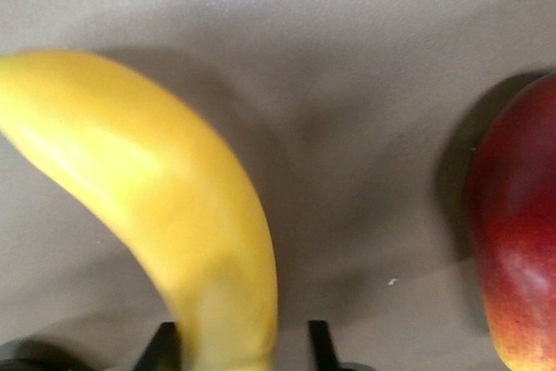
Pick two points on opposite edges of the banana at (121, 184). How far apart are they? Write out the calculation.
Real span ~ 13.2 cm
Edges: (14, 54), (271, 365)
Span in the image = sqrt((271 - 14)**2 + (365 - 54)**2) = 403 px
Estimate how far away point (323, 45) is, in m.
0.149
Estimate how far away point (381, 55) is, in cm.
15.1
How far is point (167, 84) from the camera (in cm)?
15.1
